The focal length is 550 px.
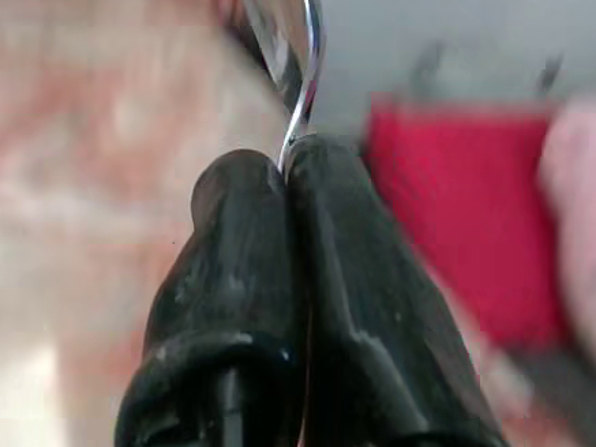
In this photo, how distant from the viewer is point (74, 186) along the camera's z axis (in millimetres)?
364

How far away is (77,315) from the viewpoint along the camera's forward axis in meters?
0.27

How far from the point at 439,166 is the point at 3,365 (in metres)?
0.72

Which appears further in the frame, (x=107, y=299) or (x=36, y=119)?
(x=36, y=119)

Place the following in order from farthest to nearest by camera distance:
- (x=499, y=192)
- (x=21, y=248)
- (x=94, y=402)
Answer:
(x=499, y=192), (x=21, y=248), (x=94, y=402)

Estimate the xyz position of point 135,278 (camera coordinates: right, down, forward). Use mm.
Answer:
(-90, 31, 303)

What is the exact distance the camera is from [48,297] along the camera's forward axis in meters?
0.28

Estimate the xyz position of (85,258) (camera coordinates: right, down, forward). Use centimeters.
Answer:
(-12.1, 2.0, 30.8)

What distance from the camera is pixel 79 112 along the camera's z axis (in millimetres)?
438

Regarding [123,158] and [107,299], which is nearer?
[107,299]

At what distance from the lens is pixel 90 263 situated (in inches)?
12.00

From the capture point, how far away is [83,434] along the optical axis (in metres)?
0.22

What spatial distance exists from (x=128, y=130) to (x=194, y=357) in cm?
39.0

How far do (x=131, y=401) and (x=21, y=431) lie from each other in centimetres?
17.3

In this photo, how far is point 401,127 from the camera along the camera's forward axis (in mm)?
861

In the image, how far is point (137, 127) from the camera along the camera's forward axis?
43.5cm

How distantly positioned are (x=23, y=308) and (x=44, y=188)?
0.376 ft

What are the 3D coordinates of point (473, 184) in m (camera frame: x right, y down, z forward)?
(0.262, -0.058, 0.845)

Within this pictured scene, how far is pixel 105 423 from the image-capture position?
223 mm

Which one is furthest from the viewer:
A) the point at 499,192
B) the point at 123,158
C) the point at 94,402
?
the point at 499,192

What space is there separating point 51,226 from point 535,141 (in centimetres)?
73.5

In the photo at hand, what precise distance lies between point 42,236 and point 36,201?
3.8cm

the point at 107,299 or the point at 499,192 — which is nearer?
the point at 107,299
